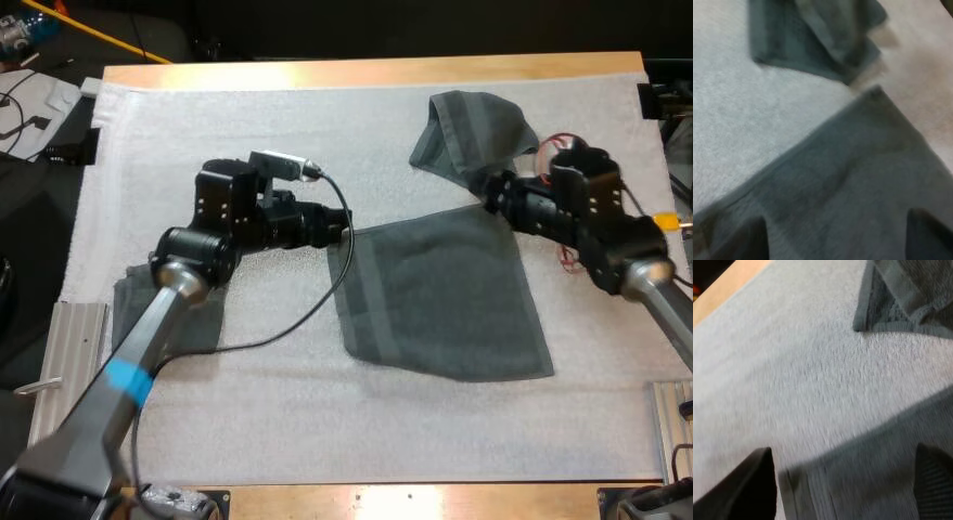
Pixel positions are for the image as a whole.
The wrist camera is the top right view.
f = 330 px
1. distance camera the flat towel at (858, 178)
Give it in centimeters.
approx. 30.5 cm
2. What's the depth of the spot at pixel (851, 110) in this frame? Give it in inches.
approx. 13.5 in
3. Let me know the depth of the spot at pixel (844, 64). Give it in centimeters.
approx. 35.4 cm
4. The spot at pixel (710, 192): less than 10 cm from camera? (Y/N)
N
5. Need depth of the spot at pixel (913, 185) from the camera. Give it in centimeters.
approx. 33.4 cm
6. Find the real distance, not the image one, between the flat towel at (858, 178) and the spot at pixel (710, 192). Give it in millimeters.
approx. 132 mm
